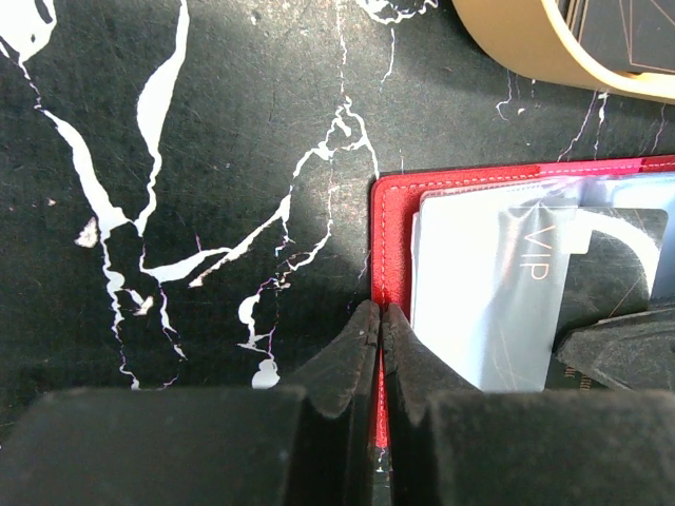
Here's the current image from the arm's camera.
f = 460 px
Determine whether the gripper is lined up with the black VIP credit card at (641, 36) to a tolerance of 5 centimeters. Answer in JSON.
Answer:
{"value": false}
